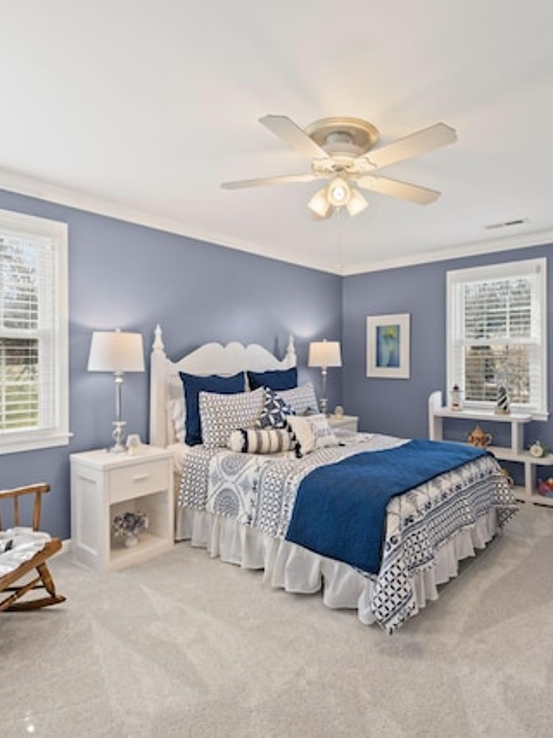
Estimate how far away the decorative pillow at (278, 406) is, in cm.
385.0
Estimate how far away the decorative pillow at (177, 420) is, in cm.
388.0
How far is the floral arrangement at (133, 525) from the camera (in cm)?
339.5
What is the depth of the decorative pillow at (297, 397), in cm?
425.8
